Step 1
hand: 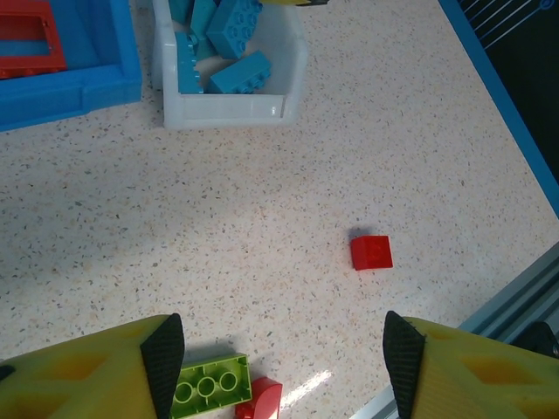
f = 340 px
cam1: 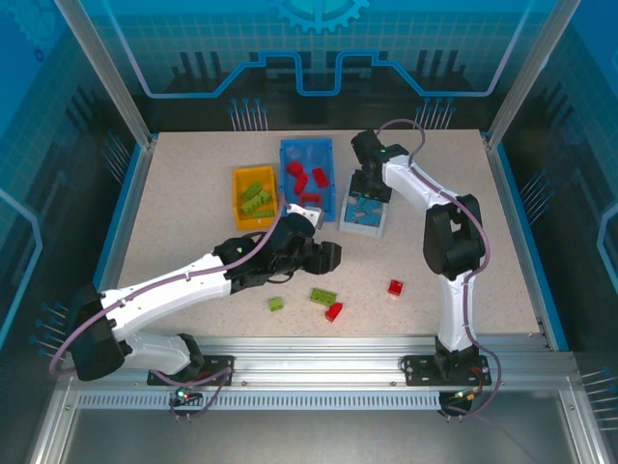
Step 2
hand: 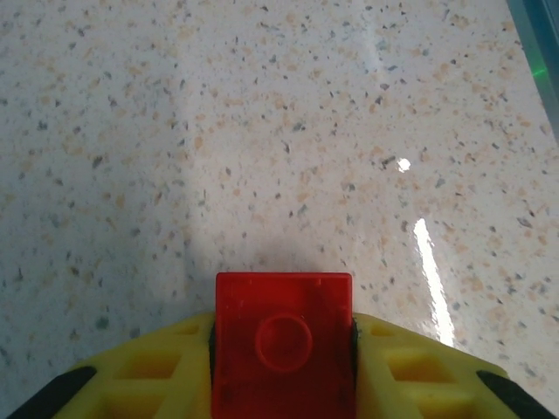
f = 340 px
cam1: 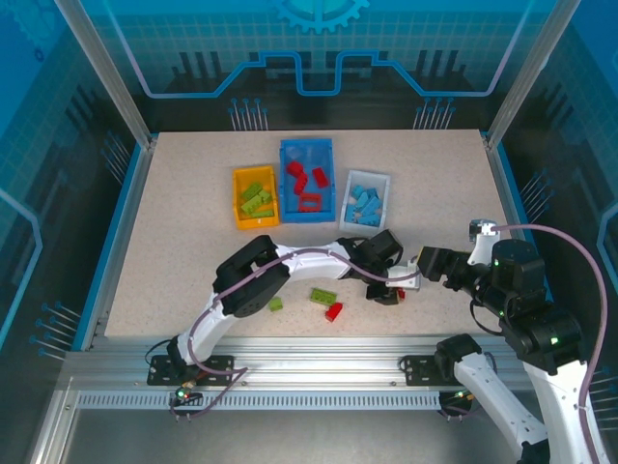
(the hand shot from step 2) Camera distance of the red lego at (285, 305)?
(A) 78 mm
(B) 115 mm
(A)
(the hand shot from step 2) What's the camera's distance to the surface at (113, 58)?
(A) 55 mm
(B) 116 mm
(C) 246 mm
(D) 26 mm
(B)
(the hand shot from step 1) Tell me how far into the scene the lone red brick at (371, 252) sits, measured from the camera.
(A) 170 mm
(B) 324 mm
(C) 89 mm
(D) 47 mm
(B)
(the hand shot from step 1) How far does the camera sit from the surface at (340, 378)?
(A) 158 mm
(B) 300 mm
(B)
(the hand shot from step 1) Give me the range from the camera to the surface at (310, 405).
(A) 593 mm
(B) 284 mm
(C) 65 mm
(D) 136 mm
(B)
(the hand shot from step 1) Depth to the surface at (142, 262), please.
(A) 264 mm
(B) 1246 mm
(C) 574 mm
(A)
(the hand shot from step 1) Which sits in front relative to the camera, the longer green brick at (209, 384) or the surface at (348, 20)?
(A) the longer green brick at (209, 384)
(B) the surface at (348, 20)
(A)
